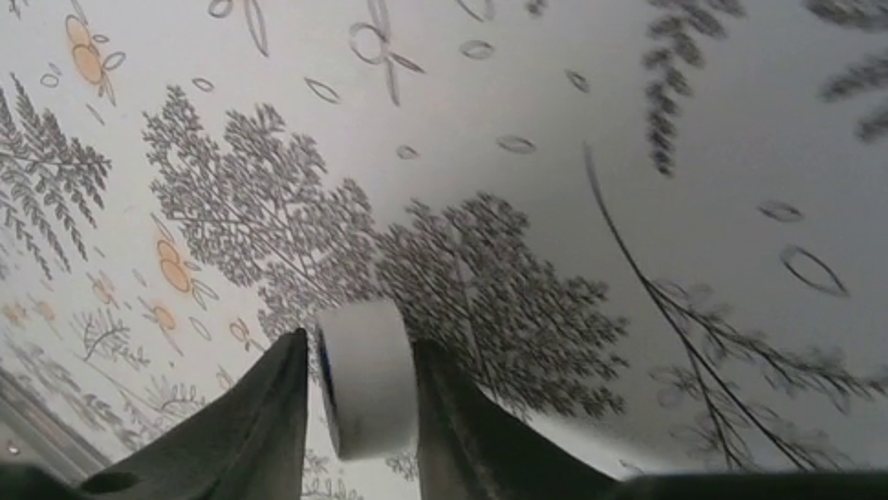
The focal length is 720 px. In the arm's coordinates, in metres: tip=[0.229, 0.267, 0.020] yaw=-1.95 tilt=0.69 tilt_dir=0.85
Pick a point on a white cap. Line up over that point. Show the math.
White cap: at (370, 381)
Spot straight below the gripper: (385, 329)
Error right in the picture ≈ 0.012 m, ignoring height (the point only appears left of the landing spot because of the viewpoint)
Error up in the picture ≈ 0.009 m, ignoring height (the point only appears below the landing spot because of the viewpoint)
Picture right, in the arm's axes = (cos(yaw), sin(yaw)) = (cos(-1.95), sin(-1.95)) = (-0.370, -0.929)
Picture up, in the arm's axes = (-sin(yaw), cos(yaw)) = (0.929, -0.370)
Move = error right * picture right + error up * picture up = 0.012 * (-0.370, -0.929) + 0.009 * (0.929, -0.370) = (0.004, -0.014) m
Goal = tip + move = (0.229, 0.267) + (0.004, -0.014) = (0.233, 0.253) m
Distance to move = sqrt(0.004^2 + (-0.014)^2) = 0.015 m
Lined up already (within 0.02 m)? 0.015 < 0.02, so yes
